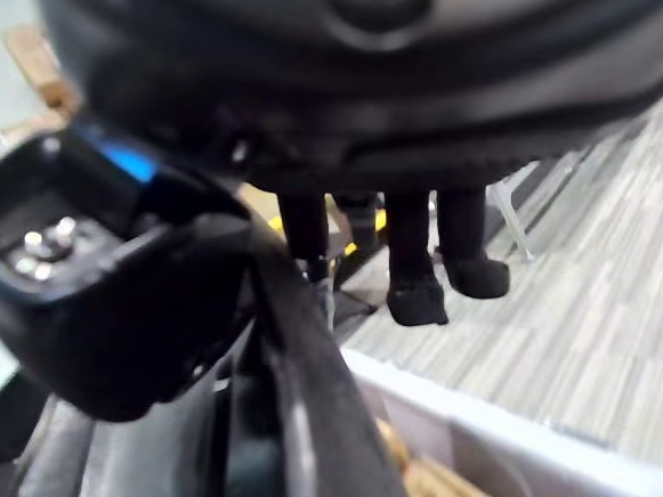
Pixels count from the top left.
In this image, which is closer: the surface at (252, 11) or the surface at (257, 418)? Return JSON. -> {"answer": "surface at (252, 11)"}
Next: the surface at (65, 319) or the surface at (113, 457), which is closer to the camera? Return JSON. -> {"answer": "surface at (65, 319)"}
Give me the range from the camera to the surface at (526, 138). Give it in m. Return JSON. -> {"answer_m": 0.056}
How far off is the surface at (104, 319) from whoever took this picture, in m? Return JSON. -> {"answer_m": 0.050}
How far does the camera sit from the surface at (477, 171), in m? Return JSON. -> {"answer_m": 0.065}
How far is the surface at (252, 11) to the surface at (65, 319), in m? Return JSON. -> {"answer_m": 0.046}
